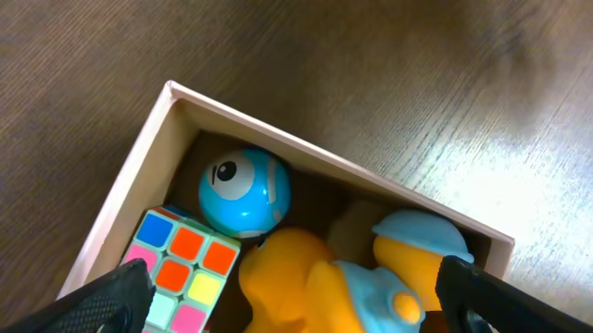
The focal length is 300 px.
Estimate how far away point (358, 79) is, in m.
0.255
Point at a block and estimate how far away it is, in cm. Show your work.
Location: (173, 272)
Opposite edges: (165, 291), (178, 262)
Size in the image = sqrt((178 - 165)^2 + (291 - 262)^2) = 32 px
Physical size: about 1.7 cm
Depth = focal length * physical size / size in the image = 300 * 1.7 / 32 = 15.9 cm
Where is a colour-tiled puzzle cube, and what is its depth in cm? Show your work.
Location: (188, 253)
Opposite edges: (126, 252), (217, 297)
Size in the image = sqrt((217 - 126)^2 + (297 - 252)^2) = 102 px
Physical size: about 5.6 cm
Depth = focal length * physical size / size in the image = 300 * 5.6 / 102 = 16.5 cm
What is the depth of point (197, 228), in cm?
17.2
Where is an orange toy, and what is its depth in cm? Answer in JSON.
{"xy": [279, 262], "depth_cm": 17.8}
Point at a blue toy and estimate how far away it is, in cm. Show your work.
Location: (244, 183)
Opposite edges: (199, 193), (289, 193)
Size in the image = 289 - 199 = 90 px
Physical size: about 5.5 cm
Depth = focal length * physical size / size in the image = 300 * 5.5 / 90 = 18.3 cm
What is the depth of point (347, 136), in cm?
25.0
